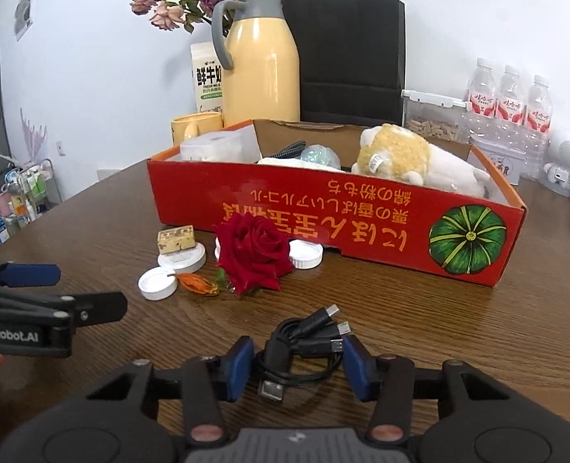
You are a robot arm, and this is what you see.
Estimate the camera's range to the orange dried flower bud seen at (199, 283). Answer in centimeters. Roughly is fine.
21 centimetres

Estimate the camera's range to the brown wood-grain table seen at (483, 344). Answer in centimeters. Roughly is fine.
16 centimetres

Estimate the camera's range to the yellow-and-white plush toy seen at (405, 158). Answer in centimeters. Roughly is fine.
20 centimetres

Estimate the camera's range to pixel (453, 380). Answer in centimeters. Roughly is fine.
7 centimetres

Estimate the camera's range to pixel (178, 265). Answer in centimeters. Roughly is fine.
23 centimetres

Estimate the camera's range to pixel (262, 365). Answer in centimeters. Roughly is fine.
14 centimetres

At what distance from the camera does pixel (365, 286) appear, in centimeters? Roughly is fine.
21 centimetres

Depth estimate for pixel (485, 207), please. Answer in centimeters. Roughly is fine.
18 centimetres

